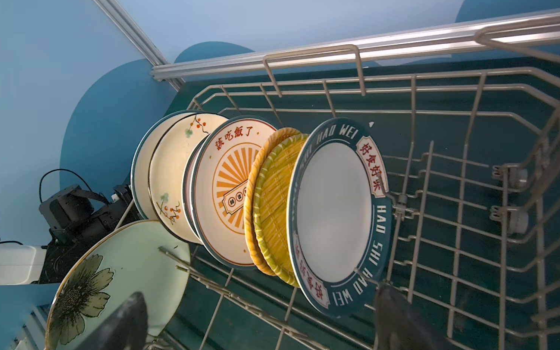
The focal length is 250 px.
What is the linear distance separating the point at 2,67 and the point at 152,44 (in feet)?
1.199

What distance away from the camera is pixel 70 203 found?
428 mm

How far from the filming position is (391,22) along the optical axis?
458 mm

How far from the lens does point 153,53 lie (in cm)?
74.5

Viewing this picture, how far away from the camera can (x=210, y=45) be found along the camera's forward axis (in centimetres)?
65.6

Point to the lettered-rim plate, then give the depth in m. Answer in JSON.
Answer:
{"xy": [331, 218], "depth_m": 0.309}

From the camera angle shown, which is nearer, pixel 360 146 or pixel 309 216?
pixel 309 216

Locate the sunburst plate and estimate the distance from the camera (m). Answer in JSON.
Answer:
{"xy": [227, 194], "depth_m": 0.343}

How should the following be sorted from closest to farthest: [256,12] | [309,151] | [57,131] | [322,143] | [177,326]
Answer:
[309,151] → [322,143] → [177,326] → [256,12] → [57,131]

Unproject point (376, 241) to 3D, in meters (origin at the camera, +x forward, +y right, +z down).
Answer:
(0.348, 0.123, 0.080)

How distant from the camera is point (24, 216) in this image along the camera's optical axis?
0.554m

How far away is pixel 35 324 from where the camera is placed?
586 millimetres

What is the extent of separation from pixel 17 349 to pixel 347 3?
3.368 feet

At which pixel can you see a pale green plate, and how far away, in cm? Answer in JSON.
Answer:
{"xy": [110, 276], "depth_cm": 32.5}

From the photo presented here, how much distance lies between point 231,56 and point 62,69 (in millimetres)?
433

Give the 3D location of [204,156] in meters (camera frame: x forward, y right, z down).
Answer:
(0.324, -0.101, -0.024)

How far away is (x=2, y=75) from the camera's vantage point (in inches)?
18.98

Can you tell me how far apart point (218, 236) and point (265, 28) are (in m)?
0.449

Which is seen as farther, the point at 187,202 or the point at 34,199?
the point at 34,199

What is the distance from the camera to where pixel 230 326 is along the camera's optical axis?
0.406 metres
